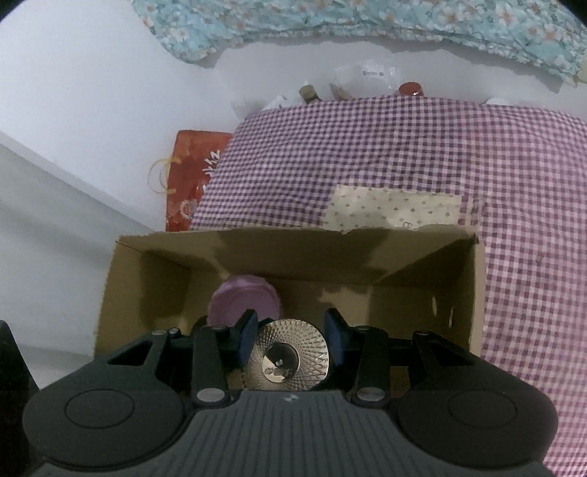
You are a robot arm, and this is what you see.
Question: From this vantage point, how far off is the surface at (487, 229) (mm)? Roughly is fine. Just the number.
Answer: 182

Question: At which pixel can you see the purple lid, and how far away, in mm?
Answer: (243, 299), 232 millimetres

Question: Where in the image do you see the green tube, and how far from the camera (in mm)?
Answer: not in this picture

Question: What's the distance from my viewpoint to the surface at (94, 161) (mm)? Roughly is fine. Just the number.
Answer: 565

